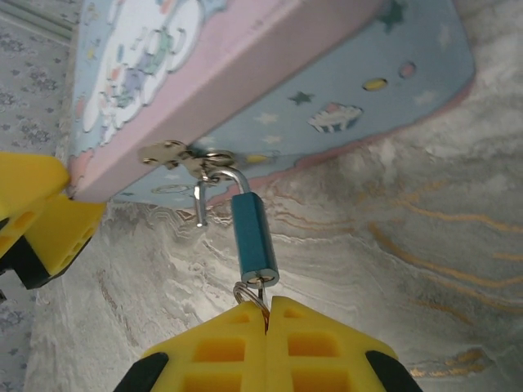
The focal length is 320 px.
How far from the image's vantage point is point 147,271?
0.811 ft

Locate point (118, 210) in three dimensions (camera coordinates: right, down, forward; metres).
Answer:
(-0.140, 0.014, 0.308)

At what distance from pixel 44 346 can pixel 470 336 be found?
1.781 feet

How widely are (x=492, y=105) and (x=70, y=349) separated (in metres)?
0.439

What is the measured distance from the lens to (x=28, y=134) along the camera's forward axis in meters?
0.605

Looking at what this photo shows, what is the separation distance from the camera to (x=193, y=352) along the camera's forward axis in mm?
66

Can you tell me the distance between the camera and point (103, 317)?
0.982ft

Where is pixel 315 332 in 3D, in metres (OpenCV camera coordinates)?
(0.012, 0.031, 0.072)

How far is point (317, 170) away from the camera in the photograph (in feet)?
0.457

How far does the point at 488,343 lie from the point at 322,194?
0.074 m

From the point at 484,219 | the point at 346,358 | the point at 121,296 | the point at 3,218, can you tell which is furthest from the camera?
the point at 121,296

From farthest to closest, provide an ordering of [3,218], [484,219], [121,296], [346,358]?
[121,296], [3,218], [484,219], [346,358]

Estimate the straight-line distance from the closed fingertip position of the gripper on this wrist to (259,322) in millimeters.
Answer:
17

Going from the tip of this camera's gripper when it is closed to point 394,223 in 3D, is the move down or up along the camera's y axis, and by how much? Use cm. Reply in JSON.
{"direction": "up", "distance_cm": 2.6}

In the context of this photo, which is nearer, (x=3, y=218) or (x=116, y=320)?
(x=3, y=218)

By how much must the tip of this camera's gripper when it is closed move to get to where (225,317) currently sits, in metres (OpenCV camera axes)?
(-0.010, -0.005, -0.014)

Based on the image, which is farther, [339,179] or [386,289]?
[339,179]

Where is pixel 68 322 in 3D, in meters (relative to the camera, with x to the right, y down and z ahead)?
(-0.235, 0.153, 0.381)

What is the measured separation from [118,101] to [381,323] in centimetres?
12.2

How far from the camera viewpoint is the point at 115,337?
0.273m

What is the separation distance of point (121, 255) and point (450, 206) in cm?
27.2

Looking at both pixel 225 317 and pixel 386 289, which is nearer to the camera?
pixel 225 317

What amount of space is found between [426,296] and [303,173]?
7.0 cm

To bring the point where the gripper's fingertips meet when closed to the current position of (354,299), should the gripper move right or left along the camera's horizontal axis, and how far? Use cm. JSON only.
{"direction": "right", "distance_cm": 3.3}

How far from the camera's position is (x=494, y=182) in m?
0.092

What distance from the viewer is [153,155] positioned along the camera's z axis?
4.29 inches

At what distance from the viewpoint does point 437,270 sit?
0.327ft
